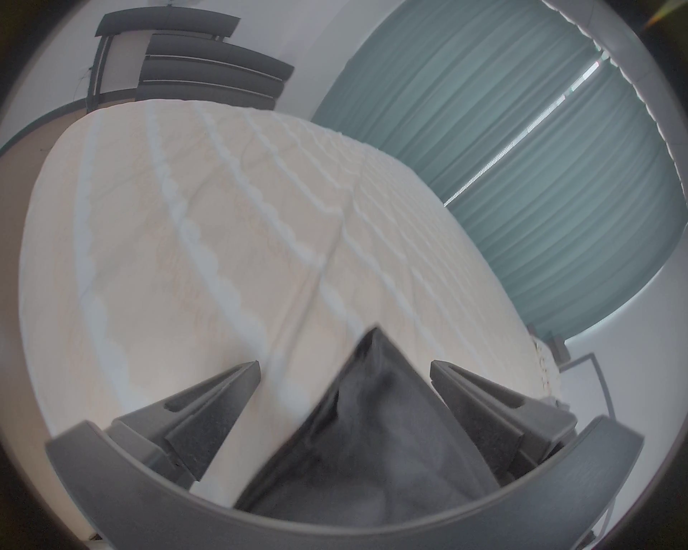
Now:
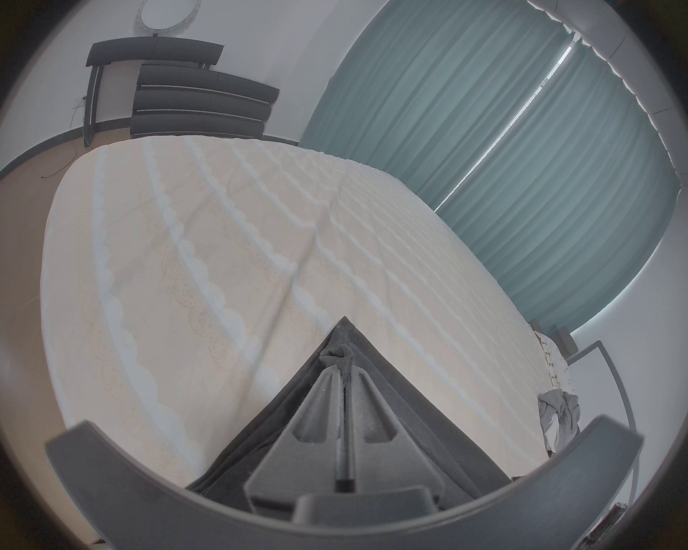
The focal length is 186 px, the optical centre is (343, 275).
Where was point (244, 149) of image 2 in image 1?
[260, 121]
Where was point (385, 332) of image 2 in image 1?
[412, 337]
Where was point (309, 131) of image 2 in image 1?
[320, 111]
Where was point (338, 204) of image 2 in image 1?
[359, 190]
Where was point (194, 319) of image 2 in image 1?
[201, 325]
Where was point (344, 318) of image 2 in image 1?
[376, 324]
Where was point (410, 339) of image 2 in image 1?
[433, 345]
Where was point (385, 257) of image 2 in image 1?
[408, 253]
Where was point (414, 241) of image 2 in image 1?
[431, 236]
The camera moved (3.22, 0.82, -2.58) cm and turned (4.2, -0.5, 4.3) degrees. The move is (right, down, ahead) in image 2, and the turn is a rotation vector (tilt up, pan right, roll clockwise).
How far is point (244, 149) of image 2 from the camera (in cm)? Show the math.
Same point in image 1: (260, 121)
Lens distortion: too large to triangulate
Estimated depth ≈ 29.2 cm
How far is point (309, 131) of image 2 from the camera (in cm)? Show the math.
Same point in image 1: (320, 111)
Lens distortion: too large to triangulate
Estimated depth ≈ 176.4 cm
